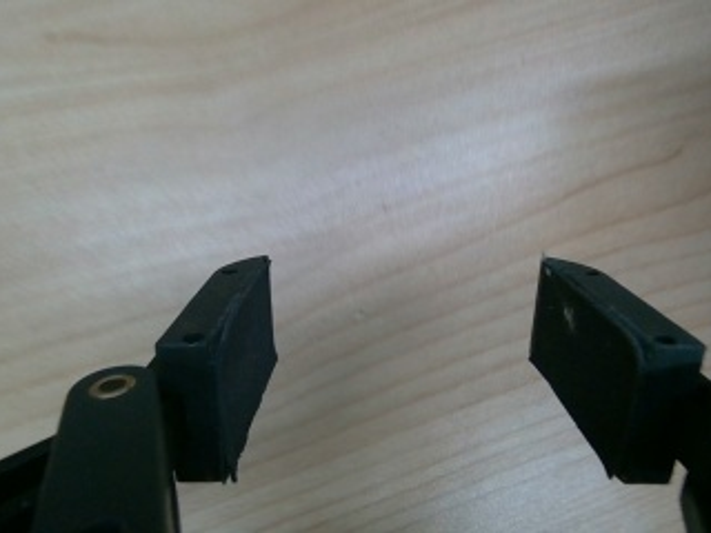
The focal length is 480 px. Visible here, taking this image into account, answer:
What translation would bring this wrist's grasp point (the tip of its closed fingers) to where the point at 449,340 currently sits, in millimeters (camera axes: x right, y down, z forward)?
(18, 14, 28)

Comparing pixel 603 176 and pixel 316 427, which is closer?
pixel 316 427

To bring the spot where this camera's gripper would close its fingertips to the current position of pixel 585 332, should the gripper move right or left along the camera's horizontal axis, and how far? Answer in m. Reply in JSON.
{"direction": "right", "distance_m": 0.030}

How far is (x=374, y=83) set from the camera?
16.0cm

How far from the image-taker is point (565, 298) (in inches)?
3.55

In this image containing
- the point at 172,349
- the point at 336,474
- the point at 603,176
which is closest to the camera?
the point at 172,349

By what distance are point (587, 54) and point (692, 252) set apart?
7.6 cm

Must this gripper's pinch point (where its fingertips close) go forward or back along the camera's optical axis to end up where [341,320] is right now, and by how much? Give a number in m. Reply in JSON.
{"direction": "forward", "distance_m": 0.027}

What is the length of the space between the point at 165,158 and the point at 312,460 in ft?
0.33

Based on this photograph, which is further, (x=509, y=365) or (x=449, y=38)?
(x=449, y=38)

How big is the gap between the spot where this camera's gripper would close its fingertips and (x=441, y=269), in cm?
3.7

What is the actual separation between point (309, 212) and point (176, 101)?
0.06 m

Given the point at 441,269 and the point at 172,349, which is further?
the point at 441,269

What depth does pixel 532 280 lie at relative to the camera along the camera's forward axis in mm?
148

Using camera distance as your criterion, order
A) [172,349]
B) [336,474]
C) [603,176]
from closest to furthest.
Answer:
[172,349] → [336,474] → [603,176]

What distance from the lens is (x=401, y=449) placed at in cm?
13.4

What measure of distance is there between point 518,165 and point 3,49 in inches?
6.68

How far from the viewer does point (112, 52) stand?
0.512ft

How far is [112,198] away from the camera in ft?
0.48

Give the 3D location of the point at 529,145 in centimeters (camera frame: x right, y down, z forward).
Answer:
(5.7, -4.0, 15.8)

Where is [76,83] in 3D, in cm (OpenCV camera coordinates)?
(-8.9, -5.8, 15.3)

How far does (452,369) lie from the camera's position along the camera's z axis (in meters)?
0.14

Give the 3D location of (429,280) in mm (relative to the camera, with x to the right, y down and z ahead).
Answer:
(22, 4, 145)

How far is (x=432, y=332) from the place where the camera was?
5.59 inches

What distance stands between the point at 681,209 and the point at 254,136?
0.14 m

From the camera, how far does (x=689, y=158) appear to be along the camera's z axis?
0.528 feet

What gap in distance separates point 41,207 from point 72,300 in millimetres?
31
